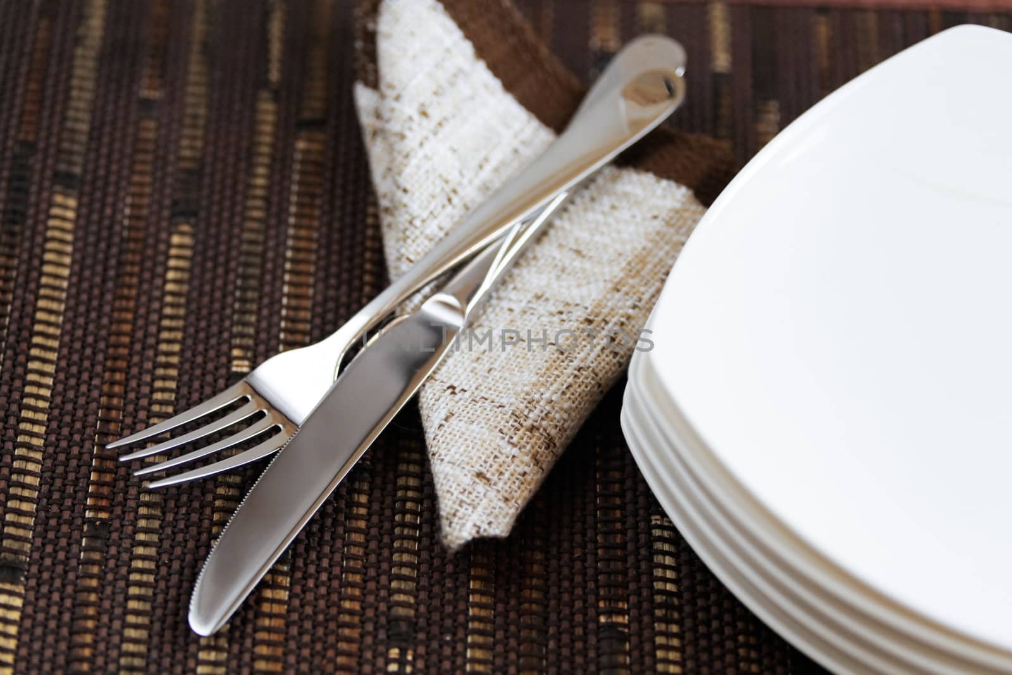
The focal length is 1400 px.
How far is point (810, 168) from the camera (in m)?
0.34
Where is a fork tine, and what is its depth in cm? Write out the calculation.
Location: (228, 462)
Opposite edges: (149, 489), (293, 432)
Span in pixels = √((293 − 149)² + (489 − 432)²) = 155 px
Real span ≈ 3.9 cm
Distance = focal length × real span ÷ span in pixels = 1400 × 3.9 ÷ 155 = 35.2 cm
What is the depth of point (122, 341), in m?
0.38
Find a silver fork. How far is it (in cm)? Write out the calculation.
Location: (511, 205)
Opposite edges: (151, 485), (681, 60)
Span in pixels = √((681 − 151)² + (485 − 60)²) = 679 px
Real span ≈ 18.5 cm
Distance = focal length × real span ÷ span in pixels = 1400 × 18.5 ÷ 679 = 38.1 cm
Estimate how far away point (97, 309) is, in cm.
38.6
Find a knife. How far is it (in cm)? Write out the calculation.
Location: (408, 356)
Opposite edges: (190, 619), (675, 45)
Span in pixels = √((675 − 190)² + (619 − 45)²) = 751 px
Real span ≈ 18.9 cm
Distance = focal length × real span ÷ span in pixels = 1400 × 18.9 ÷ 751 = 35.2 cm
